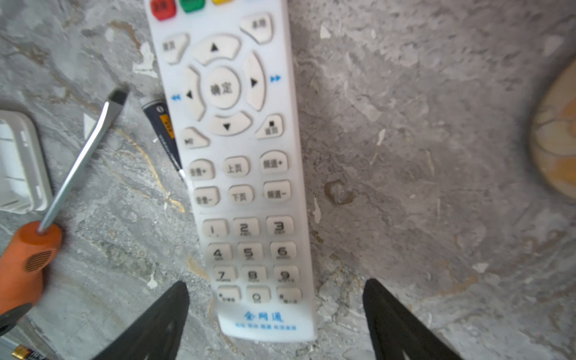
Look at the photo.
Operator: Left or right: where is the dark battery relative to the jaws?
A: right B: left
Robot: B: left
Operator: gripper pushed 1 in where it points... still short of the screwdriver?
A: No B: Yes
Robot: B: Yes
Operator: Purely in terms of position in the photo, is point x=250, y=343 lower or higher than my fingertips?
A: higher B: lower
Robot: B: lower
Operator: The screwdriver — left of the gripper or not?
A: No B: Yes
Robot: B: Yes
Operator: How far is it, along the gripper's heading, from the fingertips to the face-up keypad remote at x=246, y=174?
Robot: 0.3 in
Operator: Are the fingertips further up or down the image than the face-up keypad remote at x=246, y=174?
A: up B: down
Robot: B: down
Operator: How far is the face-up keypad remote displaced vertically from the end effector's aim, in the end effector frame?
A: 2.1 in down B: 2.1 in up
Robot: B: 2.1 in up
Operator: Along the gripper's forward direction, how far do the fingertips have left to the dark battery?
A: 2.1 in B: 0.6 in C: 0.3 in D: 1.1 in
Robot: D: 1.1 in
